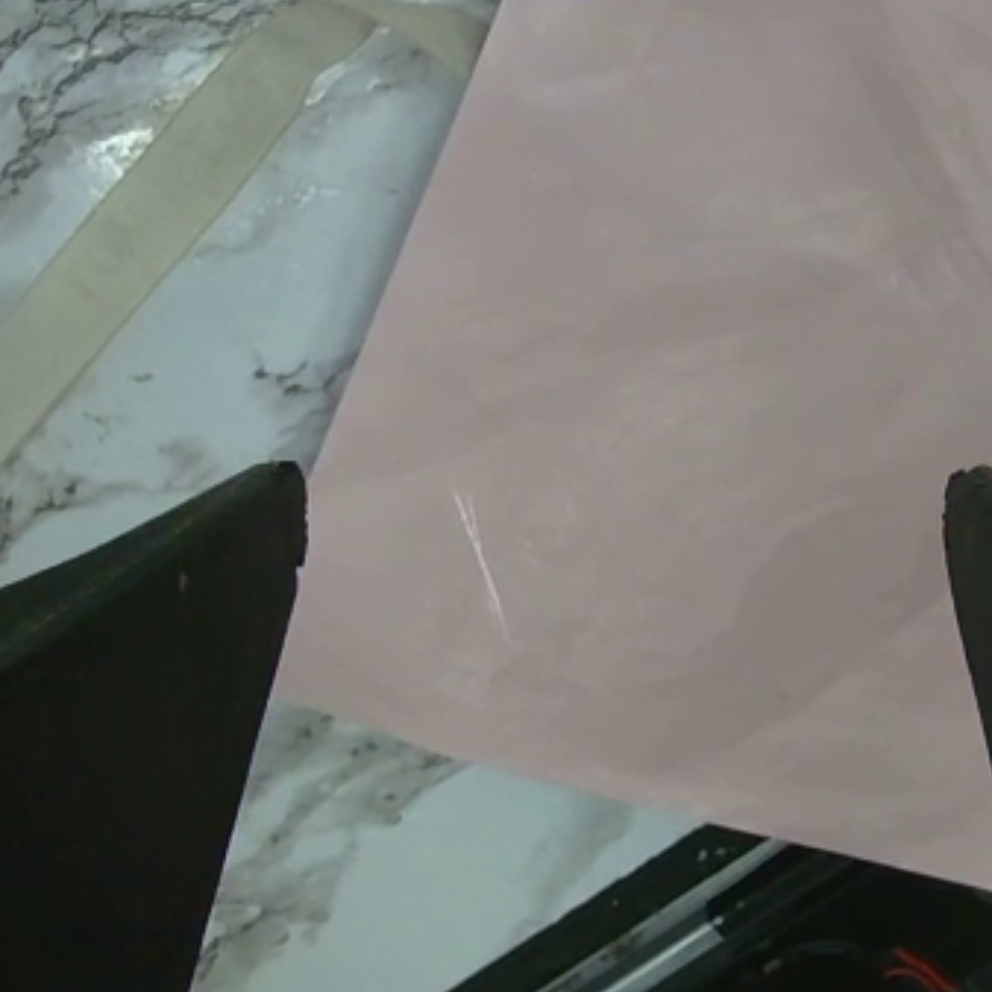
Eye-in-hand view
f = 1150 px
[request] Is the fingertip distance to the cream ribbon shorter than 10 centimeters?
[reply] No.
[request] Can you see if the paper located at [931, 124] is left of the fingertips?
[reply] No.
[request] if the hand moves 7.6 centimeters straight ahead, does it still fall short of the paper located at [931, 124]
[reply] Yes.
